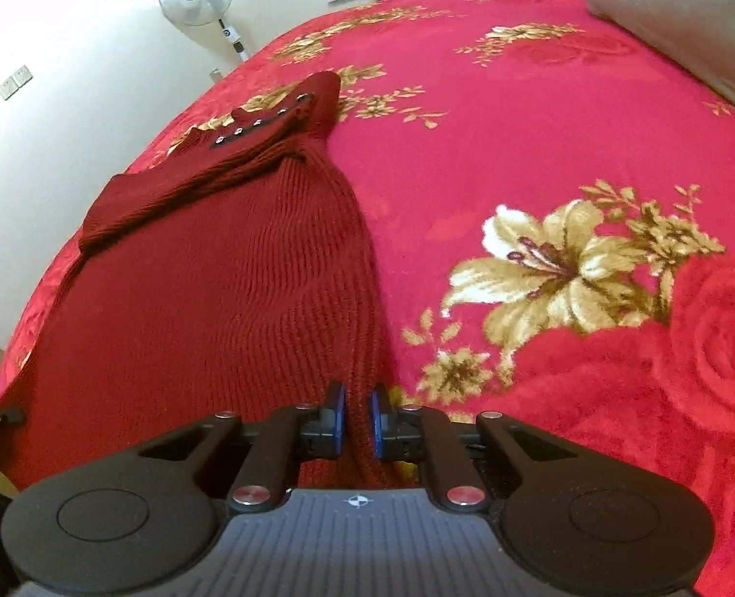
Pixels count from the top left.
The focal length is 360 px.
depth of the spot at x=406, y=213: 10.8 inches
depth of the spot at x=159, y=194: 15.8 inches
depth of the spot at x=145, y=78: 54.2 inches
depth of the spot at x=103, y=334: 12.1 inches
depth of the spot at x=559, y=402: 6.3 inches
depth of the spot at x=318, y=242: 10.3 inches
